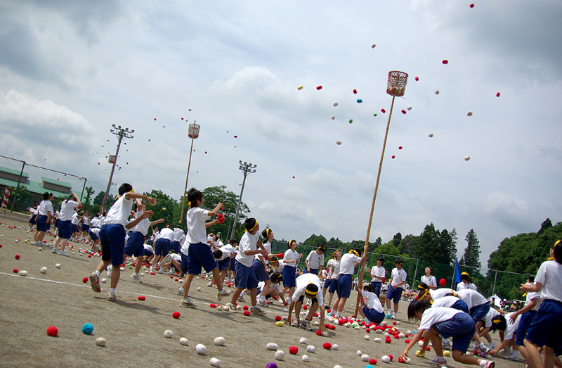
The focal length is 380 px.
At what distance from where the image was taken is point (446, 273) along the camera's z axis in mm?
23438

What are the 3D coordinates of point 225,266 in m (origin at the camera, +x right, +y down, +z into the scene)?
(-1.86, 2.77, 12.78)

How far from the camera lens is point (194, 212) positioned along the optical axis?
23.4ft

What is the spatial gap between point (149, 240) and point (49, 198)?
46.2 feet

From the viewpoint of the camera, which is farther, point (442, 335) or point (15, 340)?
point (442, 335)

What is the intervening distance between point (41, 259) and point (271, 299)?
6.52 meters

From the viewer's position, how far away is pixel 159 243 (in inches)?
505

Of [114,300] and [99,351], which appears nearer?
[99,351]

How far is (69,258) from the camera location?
11742 millimetres

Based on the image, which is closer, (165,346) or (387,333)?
(165,346)

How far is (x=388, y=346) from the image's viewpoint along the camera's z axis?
7.34 metres

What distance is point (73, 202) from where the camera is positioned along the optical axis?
12242mm

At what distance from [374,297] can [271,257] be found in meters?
2.84

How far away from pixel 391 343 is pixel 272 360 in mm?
4317

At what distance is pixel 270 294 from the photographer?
1114 cm

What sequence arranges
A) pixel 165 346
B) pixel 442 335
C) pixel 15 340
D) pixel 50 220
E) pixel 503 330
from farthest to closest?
1. pixel 50 220
2. pixel 503 330
3. pixel 442 335
4. pixel 165 346
5. pixel 15 340

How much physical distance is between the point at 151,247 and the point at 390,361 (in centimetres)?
1142

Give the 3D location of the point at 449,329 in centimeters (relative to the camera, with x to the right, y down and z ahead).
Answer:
(248, 213, 556)

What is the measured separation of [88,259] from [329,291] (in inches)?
323

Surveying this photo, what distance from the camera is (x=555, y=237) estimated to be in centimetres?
3578

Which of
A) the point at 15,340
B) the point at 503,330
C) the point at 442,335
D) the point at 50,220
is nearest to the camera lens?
the point at 15,340

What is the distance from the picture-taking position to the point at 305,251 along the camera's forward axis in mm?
30766

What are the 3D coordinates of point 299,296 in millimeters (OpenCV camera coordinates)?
(352, 2127, 7172)
